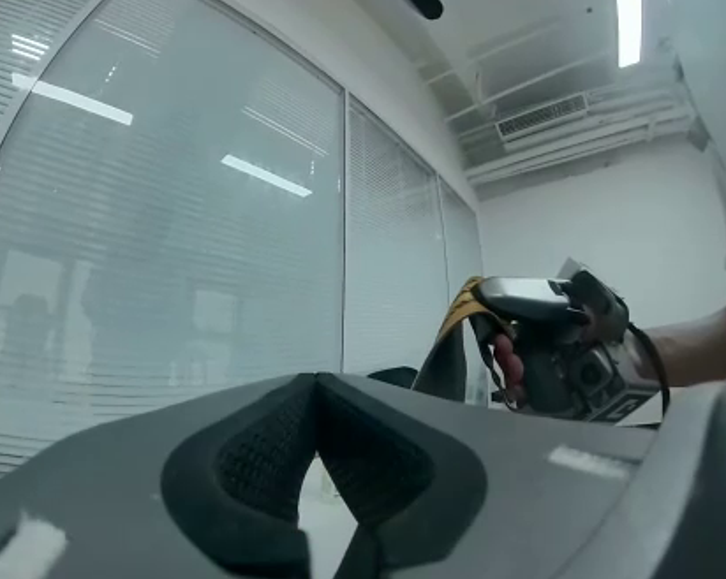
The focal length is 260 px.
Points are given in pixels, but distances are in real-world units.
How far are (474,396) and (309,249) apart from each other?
77.15 inches

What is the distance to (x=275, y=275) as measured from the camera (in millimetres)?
759

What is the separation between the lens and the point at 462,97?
2200 mm

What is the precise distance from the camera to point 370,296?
1.118 metres

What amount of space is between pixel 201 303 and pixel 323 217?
0.528 metres

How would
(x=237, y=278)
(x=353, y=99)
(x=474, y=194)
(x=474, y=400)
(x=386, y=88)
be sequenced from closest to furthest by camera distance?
(x=237, y=278) < (x=353, y=99) < (x=386, y=88) < (x=474, y=400) < (x=474, y=194)

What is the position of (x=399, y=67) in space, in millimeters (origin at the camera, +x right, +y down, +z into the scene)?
(346, -1701, 1648)

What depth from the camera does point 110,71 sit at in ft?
1.092

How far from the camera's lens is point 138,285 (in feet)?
1.507

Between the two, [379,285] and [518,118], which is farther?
[518,118]

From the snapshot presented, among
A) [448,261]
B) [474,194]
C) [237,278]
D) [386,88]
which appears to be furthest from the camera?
[474,194]

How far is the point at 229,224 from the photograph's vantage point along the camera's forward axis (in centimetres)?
64.4

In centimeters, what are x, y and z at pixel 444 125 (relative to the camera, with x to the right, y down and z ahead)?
(84.7, -154.8, 226.1)

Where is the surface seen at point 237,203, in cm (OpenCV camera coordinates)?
(-35.1, -23.7, 66.0)

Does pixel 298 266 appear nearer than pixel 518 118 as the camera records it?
Yes

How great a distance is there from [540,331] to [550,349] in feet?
0.052

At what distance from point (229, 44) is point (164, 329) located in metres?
0.955

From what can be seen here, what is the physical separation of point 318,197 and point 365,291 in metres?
0.420

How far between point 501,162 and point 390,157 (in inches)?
63.89

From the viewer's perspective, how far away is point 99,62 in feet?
0.998

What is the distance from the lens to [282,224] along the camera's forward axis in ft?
2.585

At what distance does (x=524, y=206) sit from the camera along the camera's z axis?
2557mm

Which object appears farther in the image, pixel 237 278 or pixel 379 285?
pixel 379 285
